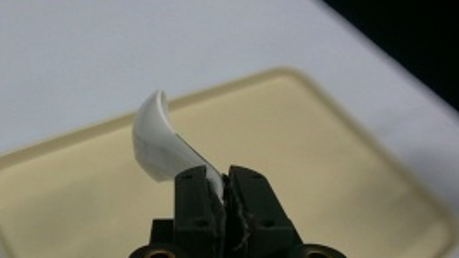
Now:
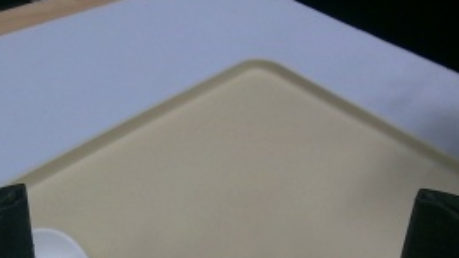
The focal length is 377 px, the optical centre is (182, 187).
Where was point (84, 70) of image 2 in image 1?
[124, 37]
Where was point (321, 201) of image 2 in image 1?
[307, 202]
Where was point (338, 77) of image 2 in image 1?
[348, 93]
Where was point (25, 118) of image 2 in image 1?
[67, 74]
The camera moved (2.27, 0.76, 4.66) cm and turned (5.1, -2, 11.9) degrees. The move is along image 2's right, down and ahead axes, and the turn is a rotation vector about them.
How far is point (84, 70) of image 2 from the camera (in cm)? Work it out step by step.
Match in image 1: (124, 37)
Lens distortion: small
Corrected for the turn = (124, 37) rotated by (-5.1, 2, -11.9) degrees = (114, 88)
Disparity in x = 114 - 84 = 30 px
Pixels from centre = 114 - 182 = -68 px
Depth = (focal length * move right - pixels from centre * move ahead) / disparity = (377 * 2.27 - (-68) * 4.66) / 30 = (855.79 - (-316.88)) / 30 = 1172.67 / 30 = 39.1 cm
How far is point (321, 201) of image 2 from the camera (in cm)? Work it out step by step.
Match in image 1: (307, 202)
Lens distortion: small
Corrected for the turn = (307, 202) rotated by (-5.1, 2, -11.9) degrees = (326, 208)
Disparity in y = 208 - 201 = 7 px, too small to triangulate
Depth ≈ 30.1 cm
